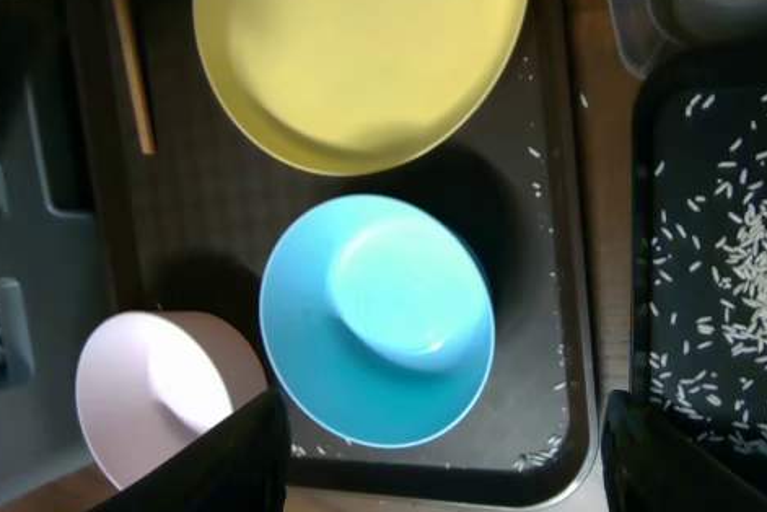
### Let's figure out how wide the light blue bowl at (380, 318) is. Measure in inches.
4.7 in.

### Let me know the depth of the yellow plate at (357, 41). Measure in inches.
10.8 in.

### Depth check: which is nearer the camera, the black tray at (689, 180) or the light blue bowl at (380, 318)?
The black tray.

